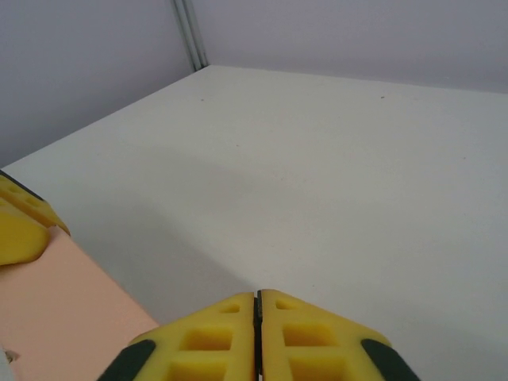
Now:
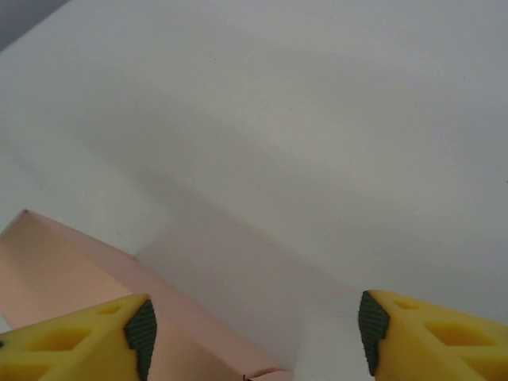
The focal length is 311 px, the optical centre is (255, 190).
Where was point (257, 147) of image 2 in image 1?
[270, 196]
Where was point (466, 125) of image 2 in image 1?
[473, 178]
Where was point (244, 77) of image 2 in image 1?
[260, 145]
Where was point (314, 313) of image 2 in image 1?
hidden
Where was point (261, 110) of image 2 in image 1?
[275, 168]
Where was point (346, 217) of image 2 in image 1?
[361, 256]
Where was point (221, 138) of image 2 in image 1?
[235, 190]
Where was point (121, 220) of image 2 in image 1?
[126, 258]
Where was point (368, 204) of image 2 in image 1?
[384, 244]
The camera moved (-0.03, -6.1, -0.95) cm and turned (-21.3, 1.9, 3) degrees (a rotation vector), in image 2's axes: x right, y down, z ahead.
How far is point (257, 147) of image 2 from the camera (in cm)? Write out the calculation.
Match in image 1: (270, 196)
Lens distortion: small
Without the rotation = (270, 196) rotated by (21.3, -1.9, -3) degrees = (257, 75)
Disparity in y = 75 - 147 = -72 px
Pixels from centre = 75 - 190 = -115 px
Depth = (focal length × move down - pixels from centre × move ahead) / disparity = (311 × (-6.1) - (-115) × (-0.95)) / (-72) = (-1897.1 - 109.25) / (-72) = -2006.35 / (-72) = 27.9 cm
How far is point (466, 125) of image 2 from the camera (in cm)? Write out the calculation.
Match in image 1: (473, 178)
Lens distortion: small
Without the rotation = (473, 178) rotated by (21.3, -1.9, -3) degrees = (474, 44)
Disparity in y = 44 - 125 = -81 px
Pixels from centre = 44 - 190 = -146 px
Depth = (focal length × move down - pixels from centre × move ahead) / disparity = (311 × (-6.1) - (-146) × (-0.95)) / (-81) = (-1897.1 - 138.7) / (-81) = -2035.8 / (-81) = 25.1 cm
